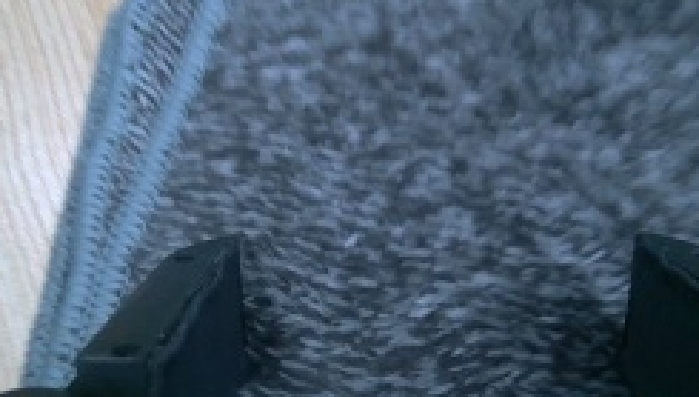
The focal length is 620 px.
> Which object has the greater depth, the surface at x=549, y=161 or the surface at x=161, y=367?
The surface at x=549, y=161
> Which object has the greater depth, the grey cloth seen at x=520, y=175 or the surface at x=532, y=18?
The surface at x=532, y=18
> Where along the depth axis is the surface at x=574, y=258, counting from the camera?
9.8 cm
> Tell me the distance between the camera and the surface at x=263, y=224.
10.1 cm
